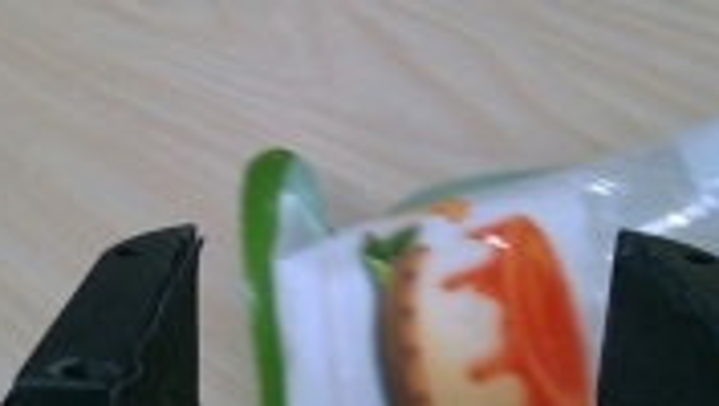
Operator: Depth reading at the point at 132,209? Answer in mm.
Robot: 241 mm.
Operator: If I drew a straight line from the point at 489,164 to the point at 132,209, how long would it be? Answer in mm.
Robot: 97 mm.
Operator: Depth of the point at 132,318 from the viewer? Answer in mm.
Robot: 78 mm.
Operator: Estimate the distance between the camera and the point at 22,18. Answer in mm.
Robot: 293 mm.
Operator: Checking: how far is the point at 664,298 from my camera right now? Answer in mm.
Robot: 87 mm.
